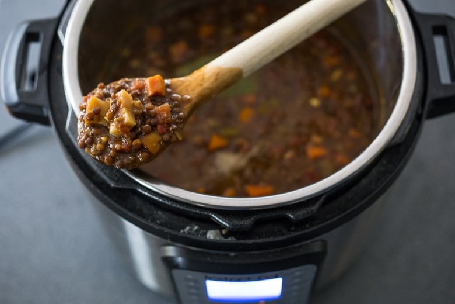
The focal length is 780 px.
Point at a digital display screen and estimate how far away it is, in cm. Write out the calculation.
Position in the image: (244, 290)
Opposite edges: (207, 292), (282, 289)
Apparent size = sqrt((282 - 207)^2 + (292 - 289)^2) = 75 px
True size: about 4.8 cm
Distance = focal length * true size / apparent size = 780 * 4.8 / 75 = 49.9 cm
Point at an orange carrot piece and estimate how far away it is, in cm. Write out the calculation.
Position in the image: (259, 190)
Opposite edges: (245, 190), (274, 190)
Apparent size = 274 - 245 = 29 px
True size: about 2.1 cm
Distance = focal length * true size / apparent size = 780 * 2.1 / 29 = 56.5 cm
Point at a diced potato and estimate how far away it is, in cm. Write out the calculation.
Position in the image: (123, 114)
Opposite edges: (118, 137), (127, 92)
Apparent size = sqrt((127 - 118)^2 + (137 - 92)^2) = 46 px
True size: about 2.5 cm
Distance = focal length * true size / apparent size = 780 * 2.5 / 46 = 42.4 cm
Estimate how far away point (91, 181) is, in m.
0.473
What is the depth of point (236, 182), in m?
0.571
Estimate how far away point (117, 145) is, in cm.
43.9
